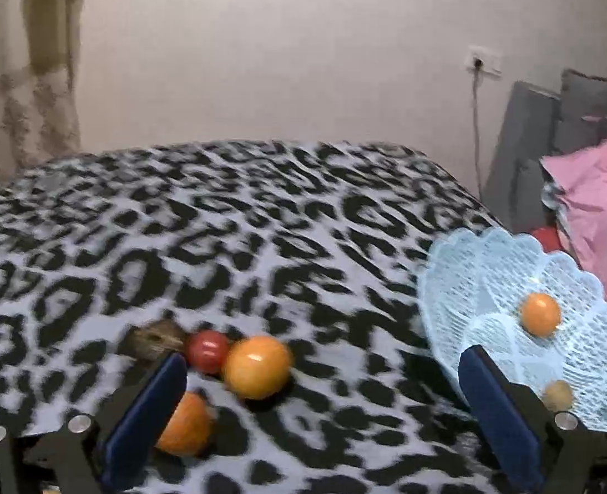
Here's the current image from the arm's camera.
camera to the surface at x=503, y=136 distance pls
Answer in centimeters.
Close to 119.8 cm.
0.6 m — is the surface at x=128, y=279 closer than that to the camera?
yep
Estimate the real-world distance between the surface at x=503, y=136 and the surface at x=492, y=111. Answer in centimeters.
Approximately 11.7 cm.
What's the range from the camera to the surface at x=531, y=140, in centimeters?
The depth is 110.7 cm.
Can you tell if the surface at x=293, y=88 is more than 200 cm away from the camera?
nope
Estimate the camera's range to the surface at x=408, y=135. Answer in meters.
1.209 m or so.
